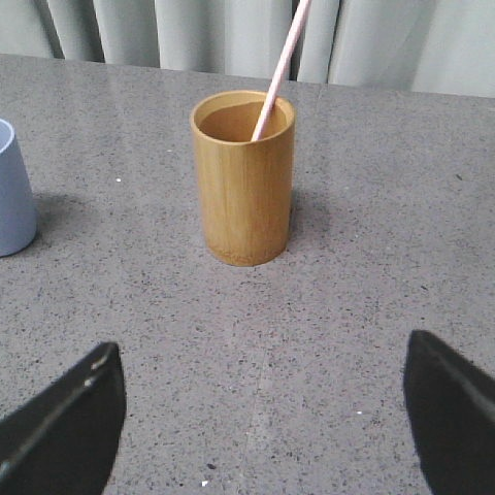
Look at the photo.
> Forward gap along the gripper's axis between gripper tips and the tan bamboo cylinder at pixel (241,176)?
27.0 cm
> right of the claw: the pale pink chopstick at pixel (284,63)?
yes
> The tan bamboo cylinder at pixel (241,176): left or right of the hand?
left
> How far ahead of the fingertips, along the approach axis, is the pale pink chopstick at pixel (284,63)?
32.5 cm
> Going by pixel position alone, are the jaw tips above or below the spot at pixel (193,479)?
above
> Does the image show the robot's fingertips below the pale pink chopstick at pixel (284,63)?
yes
